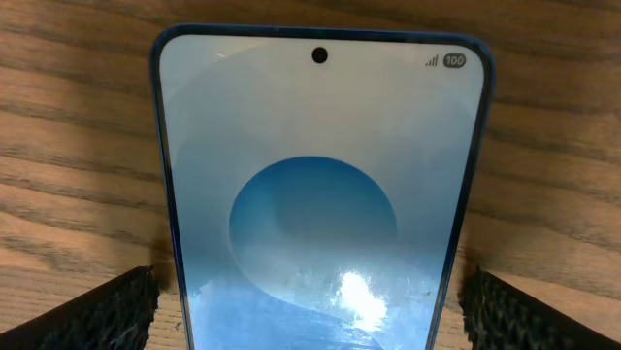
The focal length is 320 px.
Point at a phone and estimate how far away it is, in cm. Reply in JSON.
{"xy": [322, 121], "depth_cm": 7.5}
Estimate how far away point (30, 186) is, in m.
0.089
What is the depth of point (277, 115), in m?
0.074
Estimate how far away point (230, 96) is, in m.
0.073
